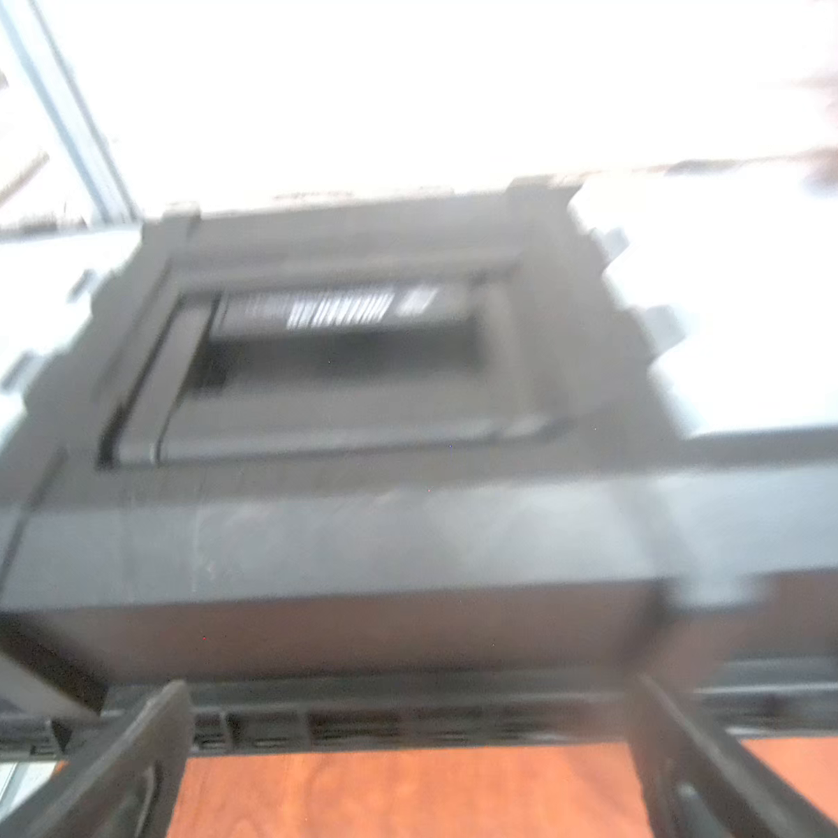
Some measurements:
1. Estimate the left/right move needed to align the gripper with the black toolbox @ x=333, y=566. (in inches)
0.8 left
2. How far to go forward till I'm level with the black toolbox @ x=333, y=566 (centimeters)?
2.6
